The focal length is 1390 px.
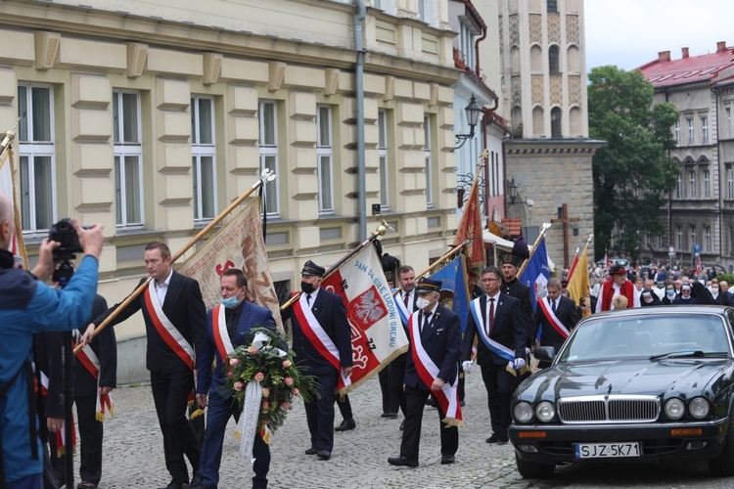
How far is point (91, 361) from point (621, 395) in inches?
167

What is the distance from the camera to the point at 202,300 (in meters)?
11.0

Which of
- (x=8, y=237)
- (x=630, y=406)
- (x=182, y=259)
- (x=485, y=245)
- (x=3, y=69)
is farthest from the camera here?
(x=485, y=245)

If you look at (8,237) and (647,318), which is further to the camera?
(647,318)

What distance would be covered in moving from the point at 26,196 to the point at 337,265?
4.96 m

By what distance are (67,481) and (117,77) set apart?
40.8 feet

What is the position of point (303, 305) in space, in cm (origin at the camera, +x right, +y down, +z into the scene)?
(-60, 58, 1328)

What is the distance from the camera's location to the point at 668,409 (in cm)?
1070

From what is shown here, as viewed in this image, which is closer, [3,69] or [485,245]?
[3,69]

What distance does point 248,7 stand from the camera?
2191 cm

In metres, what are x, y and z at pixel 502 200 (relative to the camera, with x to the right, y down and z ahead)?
(5.23, -1.72, 53.66)

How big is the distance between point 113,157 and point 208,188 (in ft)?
9.93

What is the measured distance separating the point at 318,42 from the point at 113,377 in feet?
45.4

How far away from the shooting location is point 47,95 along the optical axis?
57.8ft

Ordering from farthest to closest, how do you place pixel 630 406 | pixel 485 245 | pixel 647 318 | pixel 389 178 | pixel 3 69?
pixel 485 245
pixel 389 178
pixel 3 69
pixel 647 318
pixel 630 406

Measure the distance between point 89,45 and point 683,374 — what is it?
978 cm

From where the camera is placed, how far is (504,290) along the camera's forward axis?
15328 millimetres

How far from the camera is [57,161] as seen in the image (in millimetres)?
17781

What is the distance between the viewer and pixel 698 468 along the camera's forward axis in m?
11.6

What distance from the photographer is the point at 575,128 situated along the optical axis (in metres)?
74.4

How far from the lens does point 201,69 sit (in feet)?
66.9

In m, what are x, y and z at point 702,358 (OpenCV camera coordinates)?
(2.87, 0.98, 11.93)

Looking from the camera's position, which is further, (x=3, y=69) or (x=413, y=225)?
(x=413, y=225)
